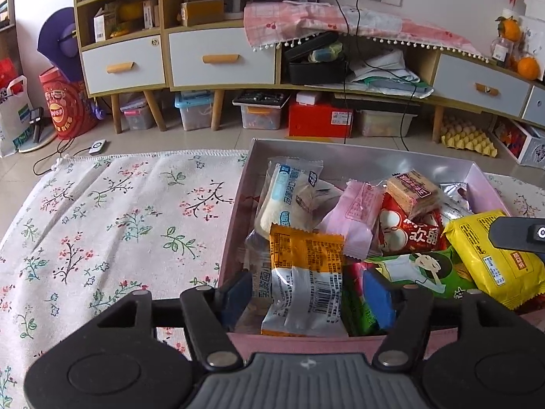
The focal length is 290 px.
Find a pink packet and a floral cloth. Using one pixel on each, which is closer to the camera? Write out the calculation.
Pink packet: pixel (353, 217), depth ≈ 21.2 cm
Floral cloth: pixel (269, 22), depth ≈ 75.3 cm
Comparison: 21.2 < 75.3
Answer: pink packet
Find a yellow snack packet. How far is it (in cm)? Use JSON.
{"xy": [511, 276], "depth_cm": 15.1}
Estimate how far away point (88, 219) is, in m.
0.234
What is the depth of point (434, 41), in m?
0.790
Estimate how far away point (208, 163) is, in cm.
31.1
